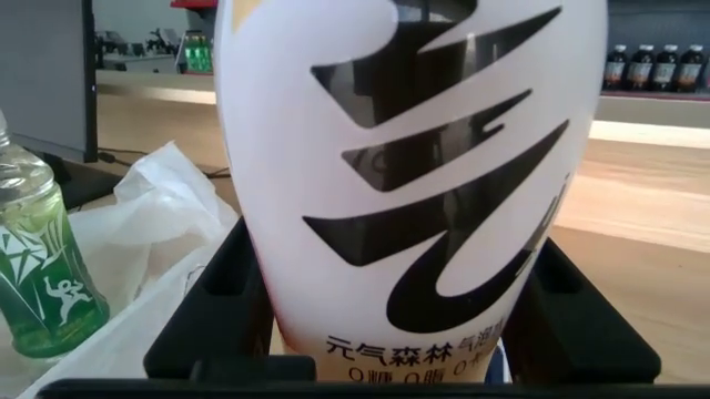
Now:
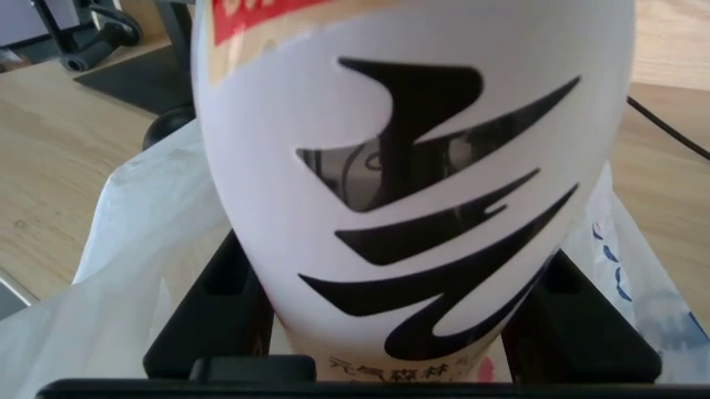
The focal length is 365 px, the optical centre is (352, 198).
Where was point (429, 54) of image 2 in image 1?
out of view
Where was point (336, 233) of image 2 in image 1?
moved
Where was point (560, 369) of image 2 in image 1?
on the gripper
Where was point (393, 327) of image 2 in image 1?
moved
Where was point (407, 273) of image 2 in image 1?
moved
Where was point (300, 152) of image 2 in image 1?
moved
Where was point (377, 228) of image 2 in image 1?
moved
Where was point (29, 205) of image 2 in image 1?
out of view
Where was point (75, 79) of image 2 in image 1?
out of view
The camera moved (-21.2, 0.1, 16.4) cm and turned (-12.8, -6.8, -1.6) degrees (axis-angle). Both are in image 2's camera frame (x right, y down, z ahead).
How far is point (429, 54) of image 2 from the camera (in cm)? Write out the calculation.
Same point in image 1: out of view, so can't triangulate
Depth by eye ≈ 4.5 cm
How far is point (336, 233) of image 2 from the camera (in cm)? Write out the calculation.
Same point in image 1: it moved, so can't triangulate
Depth by eye ≈ 5.9 cm
